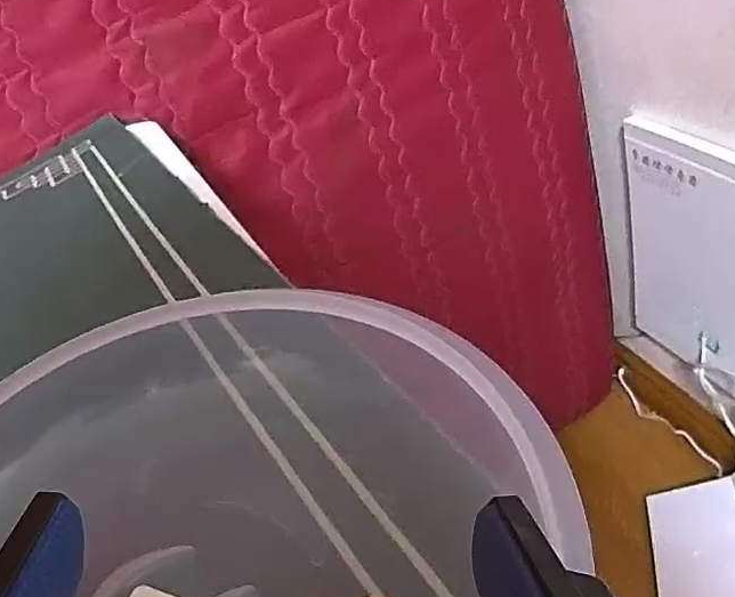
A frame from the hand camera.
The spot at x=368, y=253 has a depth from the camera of 29.4 inches.
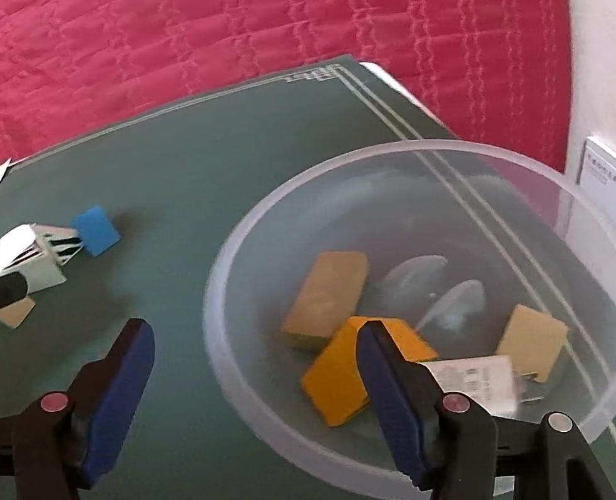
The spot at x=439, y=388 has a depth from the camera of 3.3 inches.
